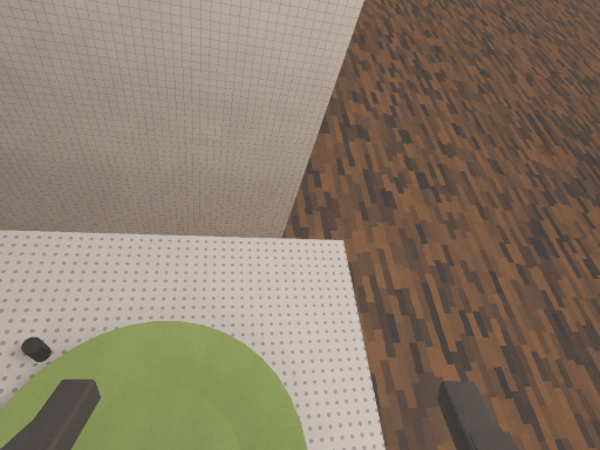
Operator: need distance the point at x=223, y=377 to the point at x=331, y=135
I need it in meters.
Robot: My estimate is 1.5 m.
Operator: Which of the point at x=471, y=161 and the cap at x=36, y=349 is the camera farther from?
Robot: The point at x=471, y=161 is more distant.
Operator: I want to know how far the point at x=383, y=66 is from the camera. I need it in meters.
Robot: Around 2.1 m.
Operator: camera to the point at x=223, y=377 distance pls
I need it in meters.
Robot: Estimated at 0.4 m.
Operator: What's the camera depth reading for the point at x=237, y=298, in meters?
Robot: Its depth is about 0.4 m.
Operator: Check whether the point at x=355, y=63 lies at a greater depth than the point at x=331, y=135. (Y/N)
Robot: Y
